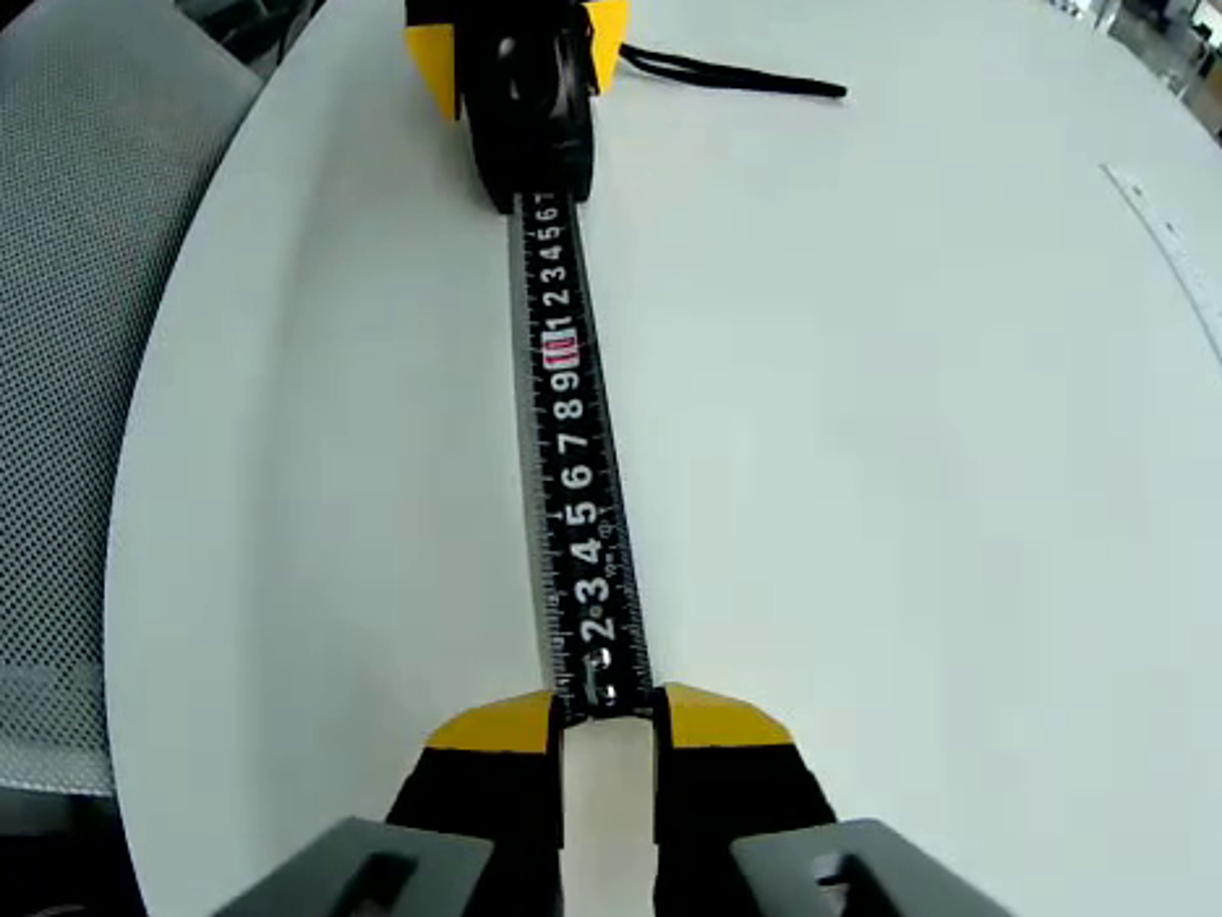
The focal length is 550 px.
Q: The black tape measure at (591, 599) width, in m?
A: 0.02 metres
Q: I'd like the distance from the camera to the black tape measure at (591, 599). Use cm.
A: 13 centimetres
